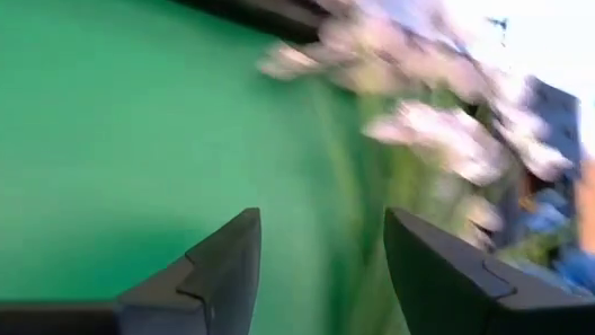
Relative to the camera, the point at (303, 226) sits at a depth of 6.5 inches.
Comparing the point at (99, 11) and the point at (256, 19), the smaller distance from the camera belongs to the point at (99, 11).
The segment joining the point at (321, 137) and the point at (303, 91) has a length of 0.9 inches.
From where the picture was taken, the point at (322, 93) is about 7.1 inches away.
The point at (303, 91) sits 6.9 inches from the camera.
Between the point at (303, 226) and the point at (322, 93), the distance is 2.6 inches.
